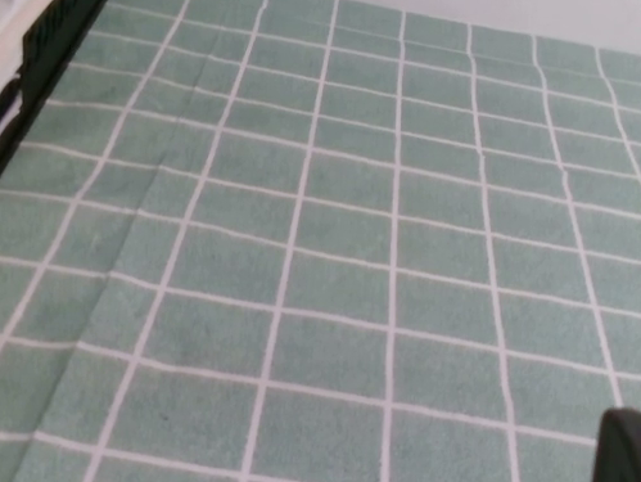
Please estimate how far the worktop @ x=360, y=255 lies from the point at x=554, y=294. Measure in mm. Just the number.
79
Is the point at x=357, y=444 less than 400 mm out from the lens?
Yep.
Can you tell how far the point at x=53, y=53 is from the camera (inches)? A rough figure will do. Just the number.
14
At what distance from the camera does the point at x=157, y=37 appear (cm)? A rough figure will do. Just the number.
40
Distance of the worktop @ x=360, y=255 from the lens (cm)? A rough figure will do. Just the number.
30
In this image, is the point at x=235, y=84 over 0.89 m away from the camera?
Nope.
